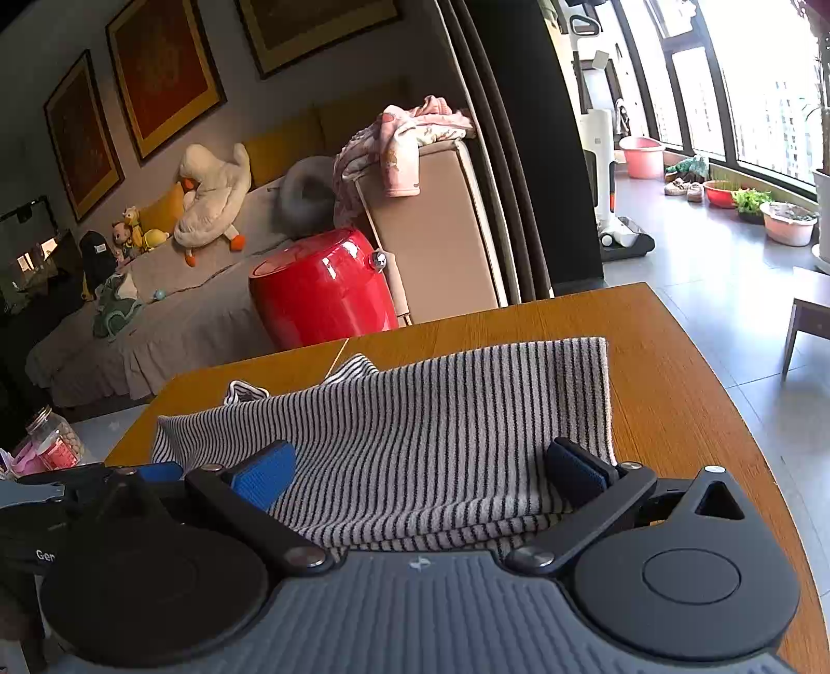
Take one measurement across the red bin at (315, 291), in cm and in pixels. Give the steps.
True size ≈ 23.5 cm
Opposite edges: (258, 311), (382, 273)
Size in pixels = √((382 - 258)² + (311 - 273)²) = 130 px
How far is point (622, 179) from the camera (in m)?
2.671
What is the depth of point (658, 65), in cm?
212.5
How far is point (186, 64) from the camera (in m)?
1.262
